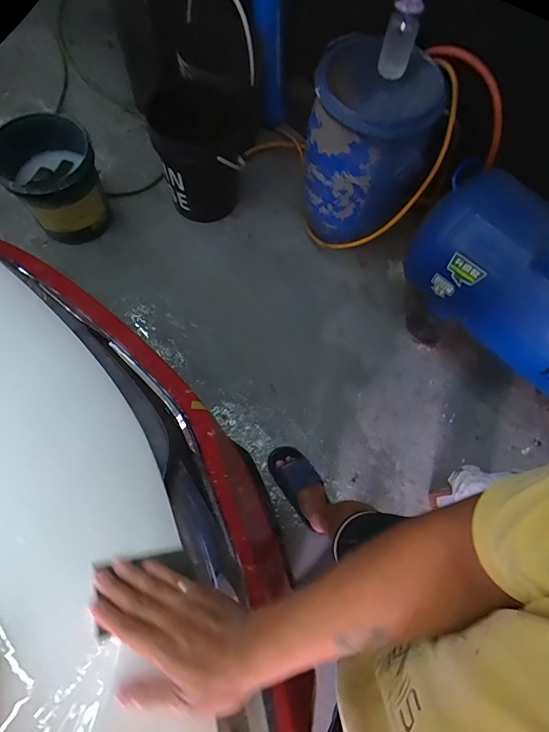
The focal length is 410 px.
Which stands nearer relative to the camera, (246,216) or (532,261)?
(532,261)

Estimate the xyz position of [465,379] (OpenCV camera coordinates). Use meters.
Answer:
(0.691, 0.047, 1.478)

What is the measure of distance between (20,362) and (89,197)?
3.817 ft

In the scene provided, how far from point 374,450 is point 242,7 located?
1604mm

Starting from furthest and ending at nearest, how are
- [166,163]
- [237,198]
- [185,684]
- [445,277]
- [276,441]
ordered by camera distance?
[237,198]
[166,163]
[276,441]
[445,277]
[185,684]

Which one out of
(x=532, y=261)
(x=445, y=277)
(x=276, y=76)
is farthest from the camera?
(x=276, y=76)

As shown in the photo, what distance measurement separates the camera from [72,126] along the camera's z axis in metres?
1.443

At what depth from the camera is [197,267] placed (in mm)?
1710

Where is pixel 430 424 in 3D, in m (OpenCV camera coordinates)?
(0.542, 0.204, 1.414)

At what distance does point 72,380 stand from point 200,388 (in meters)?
0.796

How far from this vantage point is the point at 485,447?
4.463 ft

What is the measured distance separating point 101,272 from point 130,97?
4.035 ft

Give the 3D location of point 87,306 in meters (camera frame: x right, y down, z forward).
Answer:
(-0.431, -0.138, 0.941)

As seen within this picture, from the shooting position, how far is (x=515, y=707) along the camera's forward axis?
0.728ft

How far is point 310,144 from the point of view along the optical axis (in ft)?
4.650

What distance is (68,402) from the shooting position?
58.3 centimetres

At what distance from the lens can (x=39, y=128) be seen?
1.433 m

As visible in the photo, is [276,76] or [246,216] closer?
[246,216]

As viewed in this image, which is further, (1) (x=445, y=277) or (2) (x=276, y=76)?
(2) (x=276, y=76)

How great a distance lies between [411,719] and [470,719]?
2.92 inches

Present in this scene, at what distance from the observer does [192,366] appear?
1406 millimetres

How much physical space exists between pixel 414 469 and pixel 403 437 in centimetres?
11.1

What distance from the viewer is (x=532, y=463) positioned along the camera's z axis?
1369mm
